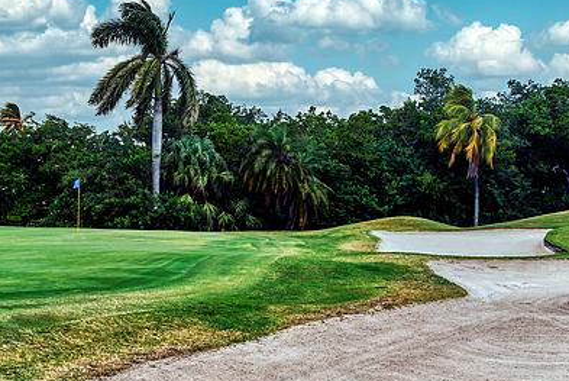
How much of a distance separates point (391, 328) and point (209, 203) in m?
41.5

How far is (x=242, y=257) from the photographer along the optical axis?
26.1 metres

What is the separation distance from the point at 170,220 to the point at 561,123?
106ft

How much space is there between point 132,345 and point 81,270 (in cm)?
662

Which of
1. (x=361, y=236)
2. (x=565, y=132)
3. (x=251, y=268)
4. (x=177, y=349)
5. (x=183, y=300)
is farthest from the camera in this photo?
(x=565, y=132)

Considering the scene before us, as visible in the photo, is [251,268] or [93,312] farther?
[251,268]

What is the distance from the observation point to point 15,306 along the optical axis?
16.2 metres

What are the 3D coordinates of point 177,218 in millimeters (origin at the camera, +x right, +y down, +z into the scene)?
(-6112, 1543, 56521)

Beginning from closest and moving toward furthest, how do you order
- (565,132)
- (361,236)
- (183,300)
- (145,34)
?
(183,300)
(361,236)
(145,34)
(565,132)

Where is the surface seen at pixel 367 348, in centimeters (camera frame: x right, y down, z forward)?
(136, 258, 1607)

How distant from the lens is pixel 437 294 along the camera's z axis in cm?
2216

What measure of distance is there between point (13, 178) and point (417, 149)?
95.1 ft

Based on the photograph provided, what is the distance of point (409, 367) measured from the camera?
14.8m

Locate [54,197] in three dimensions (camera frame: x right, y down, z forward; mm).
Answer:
(-15109, 418, 65268)

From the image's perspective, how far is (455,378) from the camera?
45.9 ft

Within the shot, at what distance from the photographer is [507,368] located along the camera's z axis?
1457cm

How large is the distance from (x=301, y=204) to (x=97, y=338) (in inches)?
1913

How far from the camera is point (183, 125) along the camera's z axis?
6142 cm

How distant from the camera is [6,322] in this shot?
592 inches

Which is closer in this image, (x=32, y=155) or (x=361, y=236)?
(x=361, y=236)

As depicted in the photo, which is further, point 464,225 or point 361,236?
point 464,225

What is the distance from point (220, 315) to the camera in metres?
17.3

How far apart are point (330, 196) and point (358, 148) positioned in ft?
16.6
